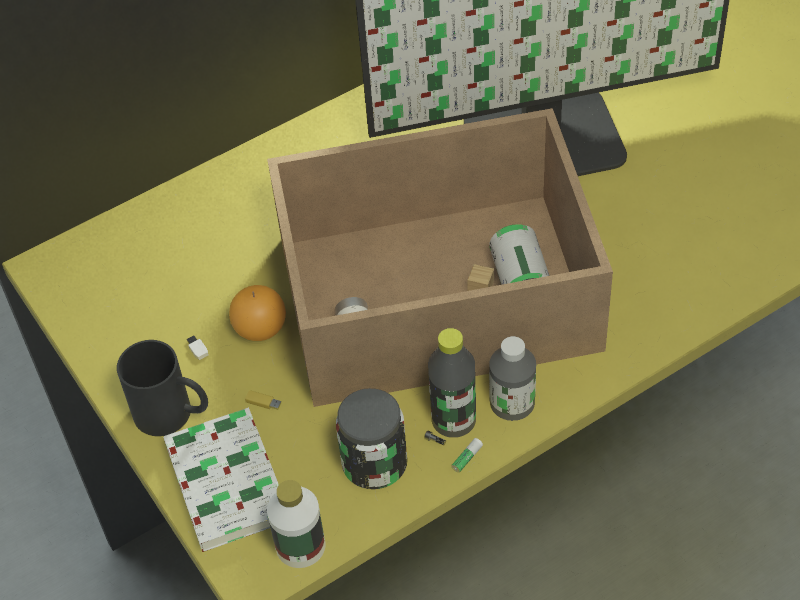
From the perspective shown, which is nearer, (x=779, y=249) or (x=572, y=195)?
(x=572, y=195)

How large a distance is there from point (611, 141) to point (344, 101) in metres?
0.42

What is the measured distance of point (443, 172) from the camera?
2122 mm

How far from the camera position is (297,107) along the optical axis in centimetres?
232.5

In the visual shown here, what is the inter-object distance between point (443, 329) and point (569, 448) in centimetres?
107.9

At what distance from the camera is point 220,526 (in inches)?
73.62

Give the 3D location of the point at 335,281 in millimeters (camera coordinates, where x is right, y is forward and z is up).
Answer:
(-91, 2127, 26)

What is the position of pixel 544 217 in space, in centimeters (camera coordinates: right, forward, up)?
(20.9, 218.1, 12.0)

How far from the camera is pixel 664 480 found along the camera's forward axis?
113.37 inches

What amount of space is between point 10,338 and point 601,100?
4.837ft

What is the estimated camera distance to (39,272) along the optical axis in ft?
7.12

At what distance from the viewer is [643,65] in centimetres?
219.5

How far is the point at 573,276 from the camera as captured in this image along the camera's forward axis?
1.90 metres

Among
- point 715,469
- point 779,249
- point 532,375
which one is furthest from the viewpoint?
point 715,469

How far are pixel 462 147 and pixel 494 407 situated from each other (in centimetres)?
37.5

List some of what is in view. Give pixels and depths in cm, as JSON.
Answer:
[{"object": "bottle", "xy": [452, 386], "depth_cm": 186.7}]

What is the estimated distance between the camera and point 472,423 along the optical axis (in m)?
1.96

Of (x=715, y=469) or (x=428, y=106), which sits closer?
(x=428, y=106)
